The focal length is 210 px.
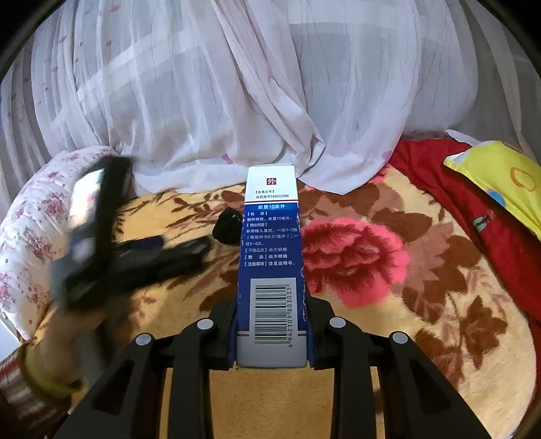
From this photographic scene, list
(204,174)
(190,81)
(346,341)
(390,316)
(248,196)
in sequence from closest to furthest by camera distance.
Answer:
(346,341) < (248,196) < (390,316) < (190,81) < (204,174)

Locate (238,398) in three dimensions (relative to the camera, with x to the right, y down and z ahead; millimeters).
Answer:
(-31, 152, 146)

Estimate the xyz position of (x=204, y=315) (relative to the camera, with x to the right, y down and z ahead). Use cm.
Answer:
(-9.1, 10.8, 25.2)

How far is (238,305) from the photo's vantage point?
87mm

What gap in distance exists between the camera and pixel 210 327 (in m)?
0.074

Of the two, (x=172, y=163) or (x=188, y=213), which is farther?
(x=172, y=163)

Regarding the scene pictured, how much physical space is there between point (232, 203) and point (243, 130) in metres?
0.173

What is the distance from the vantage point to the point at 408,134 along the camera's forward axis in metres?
0.389

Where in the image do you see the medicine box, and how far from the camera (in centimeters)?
[272, 270], 9.4 centimeters

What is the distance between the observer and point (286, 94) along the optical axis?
35.7 cm

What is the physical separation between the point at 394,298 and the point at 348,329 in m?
0.192

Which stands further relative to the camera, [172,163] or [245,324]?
[172,163]

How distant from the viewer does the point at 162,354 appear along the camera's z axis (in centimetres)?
6.1

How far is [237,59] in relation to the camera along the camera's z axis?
0.996ft

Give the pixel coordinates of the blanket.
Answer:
(422, 337)

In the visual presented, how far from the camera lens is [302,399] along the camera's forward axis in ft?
0.455

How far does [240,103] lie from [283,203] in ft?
1.277

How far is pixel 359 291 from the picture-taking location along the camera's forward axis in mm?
237

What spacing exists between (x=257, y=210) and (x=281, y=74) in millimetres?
385
